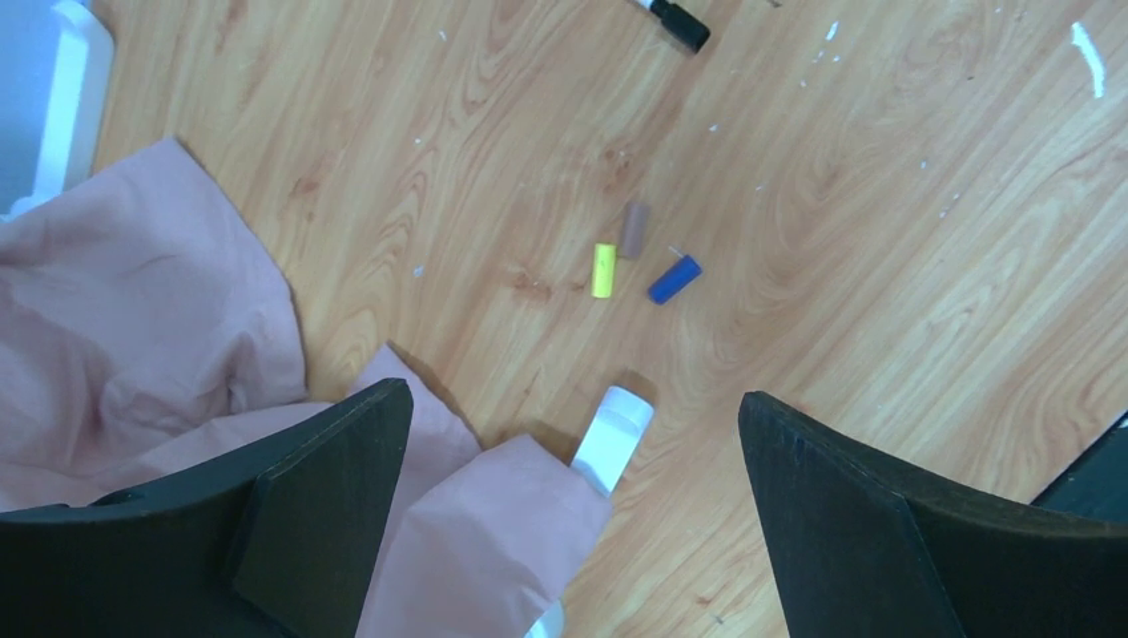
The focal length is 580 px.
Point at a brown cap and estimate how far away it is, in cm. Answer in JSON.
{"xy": [636, 213], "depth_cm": 31.8}
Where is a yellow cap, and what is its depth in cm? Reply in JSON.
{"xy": [604, 249], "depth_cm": 32.6}
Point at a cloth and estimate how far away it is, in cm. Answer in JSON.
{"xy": [154, 364], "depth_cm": 41.3}
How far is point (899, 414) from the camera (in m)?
0.30
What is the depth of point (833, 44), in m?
0.28
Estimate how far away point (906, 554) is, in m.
0.07
